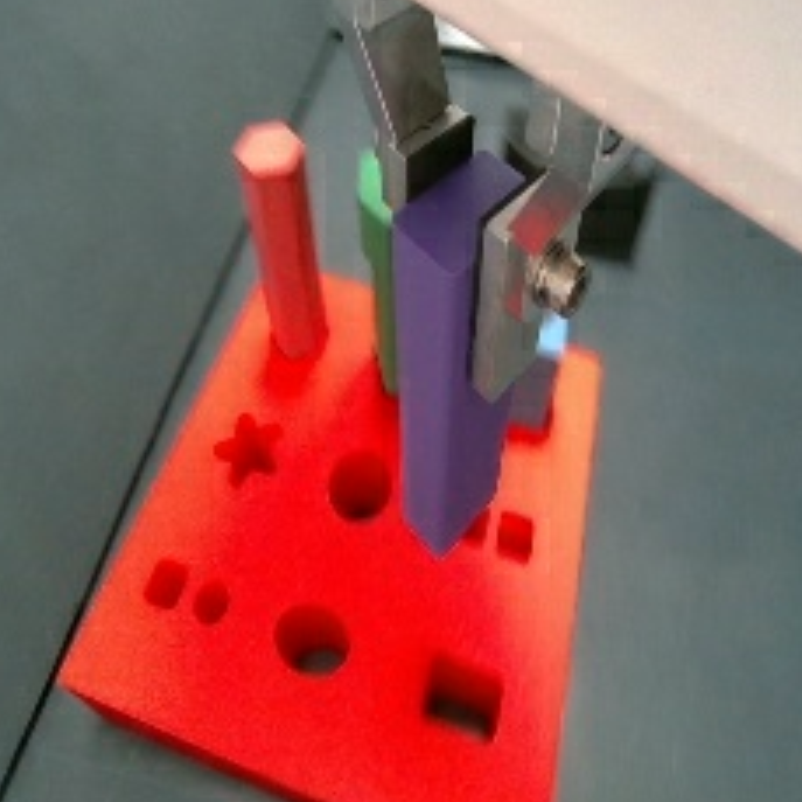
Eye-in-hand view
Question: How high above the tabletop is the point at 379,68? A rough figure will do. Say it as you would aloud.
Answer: twenty-five centimetres

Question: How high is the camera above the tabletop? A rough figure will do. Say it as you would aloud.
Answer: thirty-one centimetres

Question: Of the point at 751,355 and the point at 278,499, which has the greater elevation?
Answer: the point at 278,499

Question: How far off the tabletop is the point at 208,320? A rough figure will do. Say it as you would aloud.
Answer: zero centimetres

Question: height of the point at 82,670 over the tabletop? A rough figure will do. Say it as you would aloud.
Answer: five centimetres

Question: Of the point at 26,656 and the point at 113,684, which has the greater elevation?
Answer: the point at 113,684

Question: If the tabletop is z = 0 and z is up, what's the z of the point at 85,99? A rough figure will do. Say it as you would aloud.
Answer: ten centimetres

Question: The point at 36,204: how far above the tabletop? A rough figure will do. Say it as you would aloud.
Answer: nine centimetres

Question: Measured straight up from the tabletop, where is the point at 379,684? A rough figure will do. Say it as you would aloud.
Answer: five centimetres

